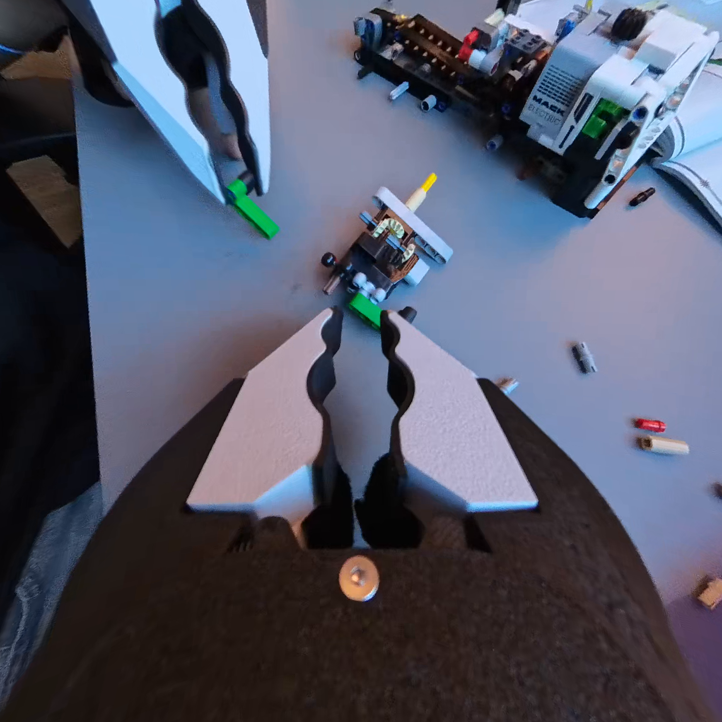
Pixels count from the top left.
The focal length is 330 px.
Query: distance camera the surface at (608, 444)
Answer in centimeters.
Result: 15.9 cm.
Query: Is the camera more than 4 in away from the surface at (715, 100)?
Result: Yes.
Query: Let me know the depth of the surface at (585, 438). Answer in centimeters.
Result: 16.0 cm.
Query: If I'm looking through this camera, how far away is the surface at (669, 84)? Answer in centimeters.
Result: 14.4 cm.
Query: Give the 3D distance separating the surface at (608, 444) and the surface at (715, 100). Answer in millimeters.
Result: 228 mm.
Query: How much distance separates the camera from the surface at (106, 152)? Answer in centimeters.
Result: 22.1 cm.
